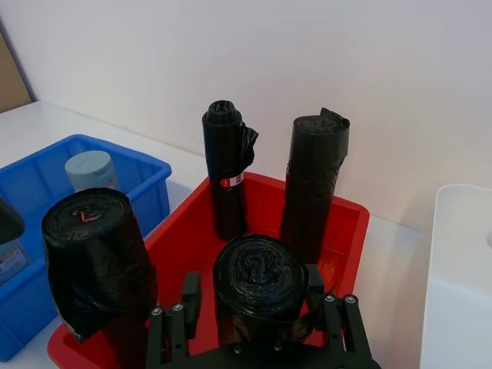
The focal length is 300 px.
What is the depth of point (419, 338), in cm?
16.4
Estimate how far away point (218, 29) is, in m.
0.372
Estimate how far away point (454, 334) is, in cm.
27.6
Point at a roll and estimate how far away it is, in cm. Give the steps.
Position in the image: (101, 272)
Opposite edges: (79, 192), (113, 318)
Span in pixels = sqrt((113 - 79)^2 + (318 - 192)^2) = 131 px
Real span ≈ 7.8 cm
Depth = focal length * real span / span in pixels = 300 * 7.8 / 131 = 17.9 cm
